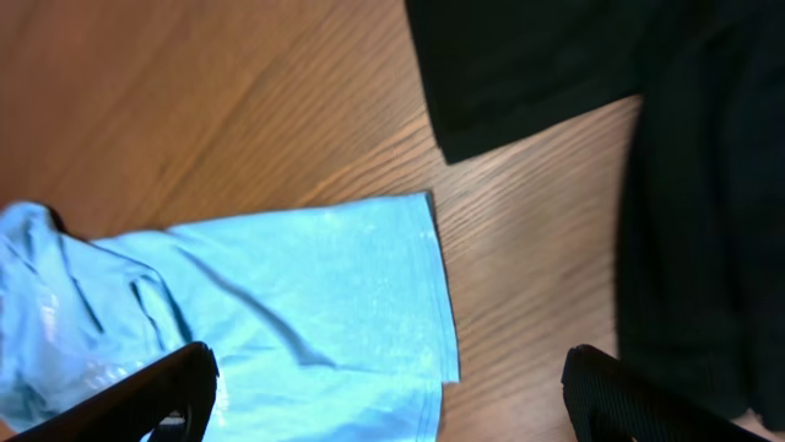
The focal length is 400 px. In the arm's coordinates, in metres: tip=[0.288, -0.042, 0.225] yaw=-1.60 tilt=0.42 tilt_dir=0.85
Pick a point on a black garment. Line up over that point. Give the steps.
Black garment: pixel (691, 53)
Spot straight below the gripper: (488, 219)
Offset right in the picture ≈ 0.116 m
Offset up in the picture ≈ 0.111 m
Picture right, in the arm's axes = (cos(yaw), sin(yaw)) = (cos(-1.60), sin(-1.60)) = (-0.029, -1.000)
Picture up, in the arm's axes = (-sin(yaw), cos(yaw)) = (1.000, -0.029)
Move = offset right * picture right + offset up * picture up = 0.116 * (-0.029, -1.000) + 0.111 * (1.000, -0.029) = (0.108, -0.119) m
New position = tip + move = (0.288, -0.042) + (0.108, -0.119) = (0.396, -0.161) m
Distance to move = sqrt(0.108^2 + (-0.119)^2) = 0.161 m
Already lined up (within 0.02 m)? 0.161 >= 0.02, so no
